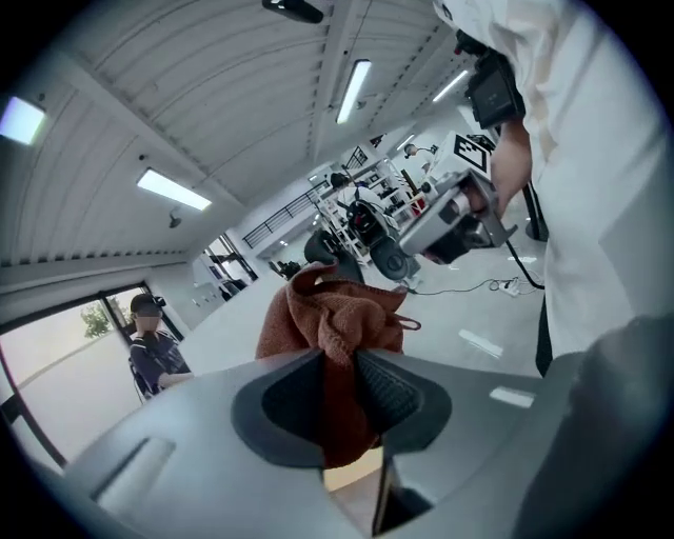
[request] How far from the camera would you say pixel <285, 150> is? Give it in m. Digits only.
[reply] 2.534
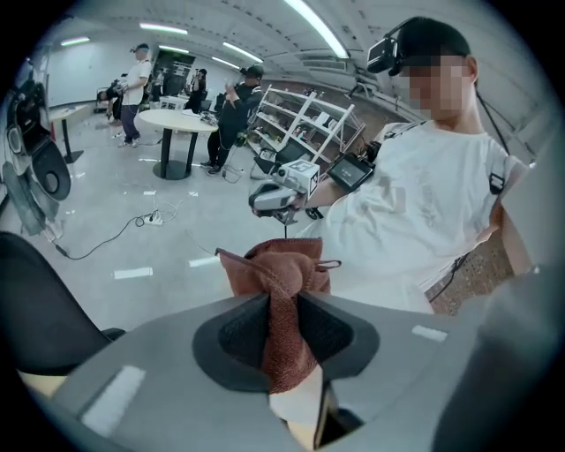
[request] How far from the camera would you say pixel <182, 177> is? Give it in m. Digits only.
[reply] 1.503
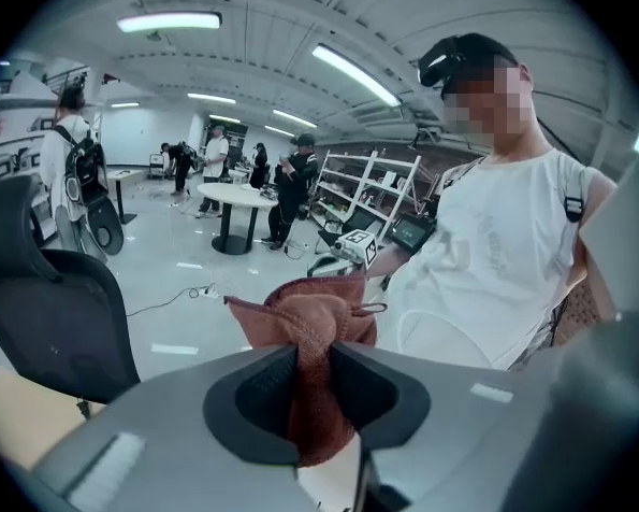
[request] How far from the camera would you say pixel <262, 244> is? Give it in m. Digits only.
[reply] 2.385
